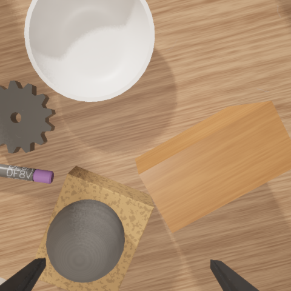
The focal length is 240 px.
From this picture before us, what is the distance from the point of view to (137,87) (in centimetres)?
18.8

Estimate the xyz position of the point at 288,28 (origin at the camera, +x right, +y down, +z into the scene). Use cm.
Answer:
(10.8, -8.9, 19.3)

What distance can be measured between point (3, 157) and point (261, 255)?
0.736ft

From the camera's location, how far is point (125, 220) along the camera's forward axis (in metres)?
0.167

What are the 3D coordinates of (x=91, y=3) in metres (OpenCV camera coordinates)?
(-0.039, -0.102, 0.174)

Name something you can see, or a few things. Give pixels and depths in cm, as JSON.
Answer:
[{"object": "bowl", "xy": [90, 45], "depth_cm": 17.8}, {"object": "ball", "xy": [85, 240], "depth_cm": 12.2}, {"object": "box", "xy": [126, 207], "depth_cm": 16.6}, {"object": "gear", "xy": [8, 113], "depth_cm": 17.3}, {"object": "block", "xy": [216, 162], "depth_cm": 14.0}]

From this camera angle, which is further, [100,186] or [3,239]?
[3,239]

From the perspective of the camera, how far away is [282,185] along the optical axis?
8.10 inches

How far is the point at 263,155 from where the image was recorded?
0.465 ft

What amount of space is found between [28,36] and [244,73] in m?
0.159

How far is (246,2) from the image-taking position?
0.188 m

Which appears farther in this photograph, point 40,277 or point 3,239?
point 3,239

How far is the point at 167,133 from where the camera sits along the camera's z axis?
0.194 m

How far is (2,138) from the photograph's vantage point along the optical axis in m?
0.174

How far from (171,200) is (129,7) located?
134mm

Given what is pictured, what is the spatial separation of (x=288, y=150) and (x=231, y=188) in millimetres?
38

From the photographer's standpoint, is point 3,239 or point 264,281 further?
point 264,281

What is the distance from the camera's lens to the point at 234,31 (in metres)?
0.190
